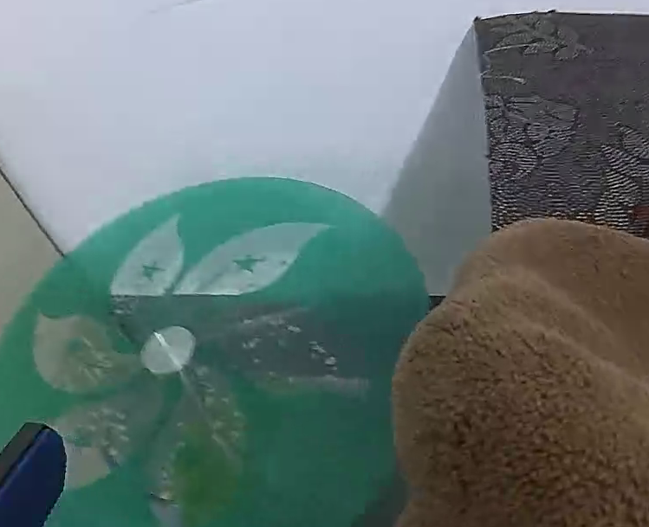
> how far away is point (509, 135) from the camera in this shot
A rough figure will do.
It's roughly 285 mm from the lens.
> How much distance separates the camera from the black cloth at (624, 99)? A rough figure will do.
It's roughly 286 mm from the lens.
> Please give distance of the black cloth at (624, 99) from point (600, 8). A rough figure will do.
Straight line: 160 mm.
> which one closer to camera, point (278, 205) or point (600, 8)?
It's point (600, 8).
